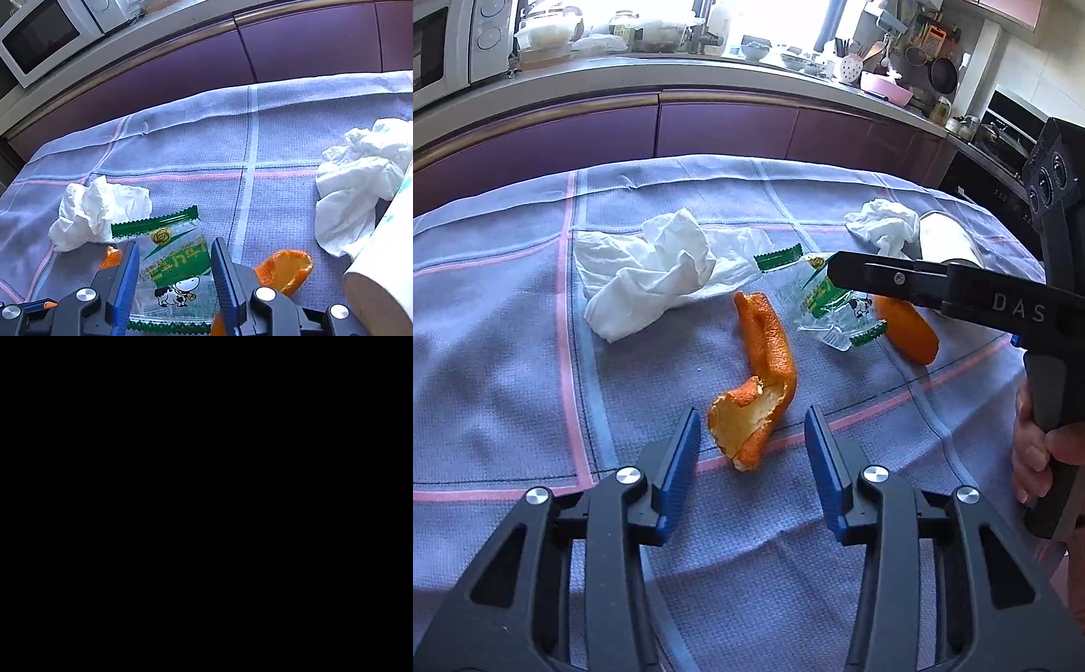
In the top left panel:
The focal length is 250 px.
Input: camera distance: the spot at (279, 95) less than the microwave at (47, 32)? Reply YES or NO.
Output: YES
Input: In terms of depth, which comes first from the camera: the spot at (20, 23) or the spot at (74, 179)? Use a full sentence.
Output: Of the spot at (74, 179) and the spot at (20, 23), the one nearer the lens is the spot at (74, 179).
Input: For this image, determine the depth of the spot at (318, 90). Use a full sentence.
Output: The camera sees the spot at (318, 90) at a depth of 0.202 m.
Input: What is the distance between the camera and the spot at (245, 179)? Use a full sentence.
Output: The spot at (245, 179) lies at roughly 0.177 m from the camera.
